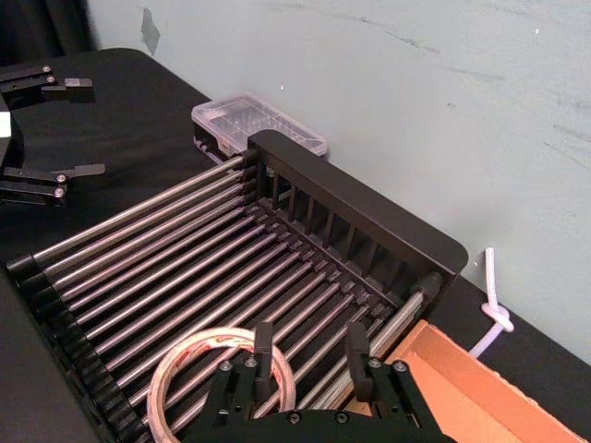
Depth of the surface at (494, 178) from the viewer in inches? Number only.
11.6
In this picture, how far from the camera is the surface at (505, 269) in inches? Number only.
12.7
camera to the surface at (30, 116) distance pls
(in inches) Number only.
19.5
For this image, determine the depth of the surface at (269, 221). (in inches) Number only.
14.3
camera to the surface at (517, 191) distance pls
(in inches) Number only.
11.2
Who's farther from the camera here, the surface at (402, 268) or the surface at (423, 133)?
surface at (423, 133)
